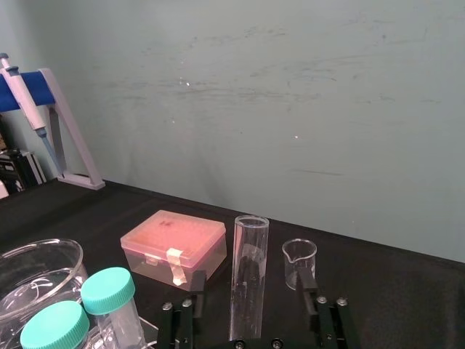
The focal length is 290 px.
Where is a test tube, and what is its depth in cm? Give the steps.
Location: (107, 292)
Edge pixels: (90, 314), (135, 306)
Apparent size = √((135 − 90)² + (314 − 306)²) = 46 px
Physical size ≈ 3.0 cm
Depth = focal length × physical size / apparent size = 290 × 3.0 / 46 = 18.9 cm
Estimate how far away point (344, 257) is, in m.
0.38
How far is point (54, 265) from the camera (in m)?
0.26
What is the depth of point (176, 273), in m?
0.35
